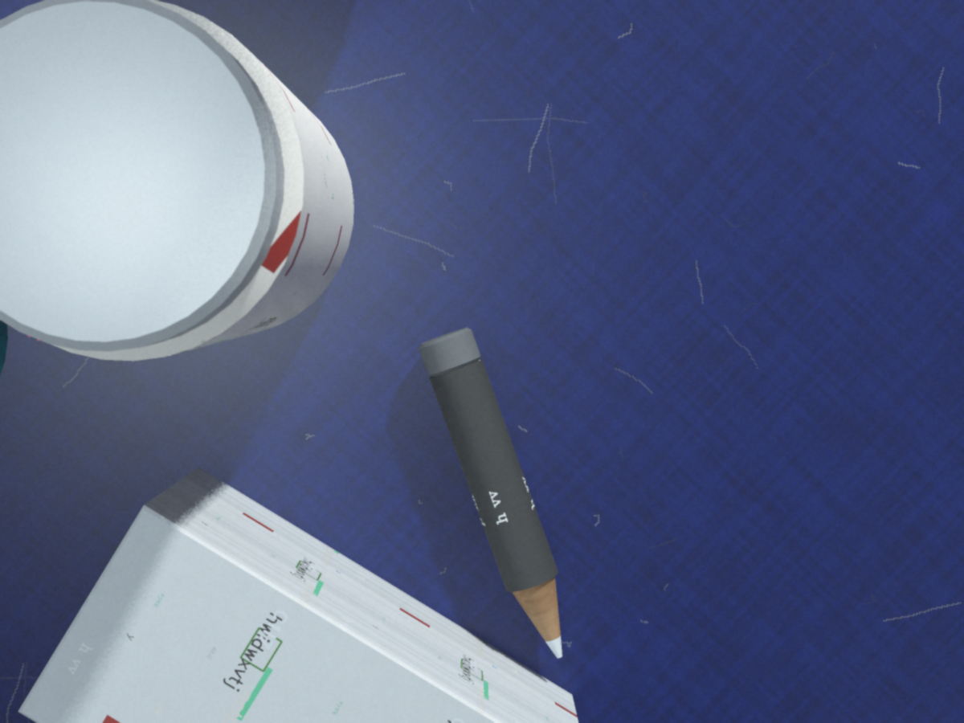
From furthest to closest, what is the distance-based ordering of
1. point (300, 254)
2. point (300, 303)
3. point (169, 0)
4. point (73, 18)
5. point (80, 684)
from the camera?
point (169, 0)
point (300, 303)
point (80, 684)
point (300, 254)
point (73, 18)

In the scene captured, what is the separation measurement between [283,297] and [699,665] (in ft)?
0.60

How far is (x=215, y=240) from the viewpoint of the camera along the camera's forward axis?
0.847ft

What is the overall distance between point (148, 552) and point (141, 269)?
0.340ft

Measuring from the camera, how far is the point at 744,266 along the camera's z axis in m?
0.40

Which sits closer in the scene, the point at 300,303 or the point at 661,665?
the point at 300,303

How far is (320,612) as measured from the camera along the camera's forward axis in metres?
0.34

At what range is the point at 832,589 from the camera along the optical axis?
1.335 feet

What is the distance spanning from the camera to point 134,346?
0.857ft

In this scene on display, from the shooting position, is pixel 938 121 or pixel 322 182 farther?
pixel 938 121

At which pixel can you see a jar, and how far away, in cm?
(156, 183), 25.8 cm

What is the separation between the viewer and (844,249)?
40.0 cm

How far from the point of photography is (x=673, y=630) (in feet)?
1.34

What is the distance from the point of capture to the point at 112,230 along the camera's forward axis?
0.847ft

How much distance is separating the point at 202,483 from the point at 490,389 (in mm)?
88

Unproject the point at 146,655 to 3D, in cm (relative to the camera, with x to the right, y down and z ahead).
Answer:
(-8.5, 7.5, 33.8)

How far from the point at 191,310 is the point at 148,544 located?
9.9 cm

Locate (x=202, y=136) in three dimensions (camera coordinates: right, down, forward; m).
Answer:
(-0.054, -0.043, 0.257)
